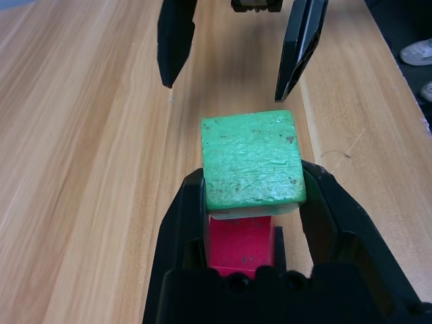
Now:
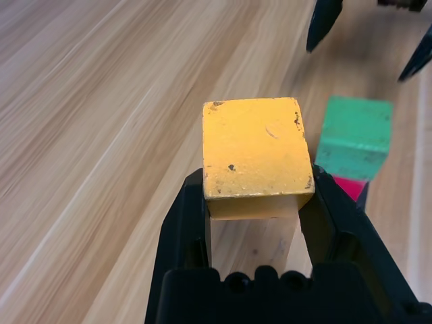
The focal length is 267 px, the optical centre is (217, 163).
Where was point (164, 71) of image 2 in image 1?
[31, 161]
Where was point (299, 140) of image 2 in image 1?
moved
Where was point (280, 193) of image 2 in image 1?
moved
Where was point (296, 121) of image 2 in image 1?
moved
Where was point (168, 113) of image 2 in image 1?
[42, 219]
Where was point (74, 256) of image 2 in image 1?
out of view
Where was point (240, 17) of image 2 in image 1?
[108, 72]
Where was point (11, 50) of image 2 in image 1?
out of view
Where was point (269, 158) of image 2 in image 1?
moved
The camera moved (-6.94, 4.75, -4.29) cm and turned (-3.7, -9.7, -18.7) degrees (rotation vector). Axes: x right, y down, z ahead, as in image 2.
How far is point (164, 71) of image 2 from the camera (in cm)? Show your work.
In image 1: (31, 161)
Lens distortion: small
With the camera's turn undone = (31, 161) rotated by (3.7, 9.7, 18.7) degrees = (102, 97)
Parallax in x = 102 − 164 = -62 px
Pixels from centre = 102 − 217 = -115 px
Depth = (focal length × move right − pixels from centre × move ahead) / parallax = (267 × (-6.94) − (-115) × (-4.29)) / (-62) = (-1852.98 − 493.35) / (-62) = -2346.33 / (-62) = 37.8 cm
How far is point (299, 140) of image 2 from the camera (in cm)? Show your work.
In image 1: it moved, so can't triangulate
Depth by eye ≈ 9.9 cm
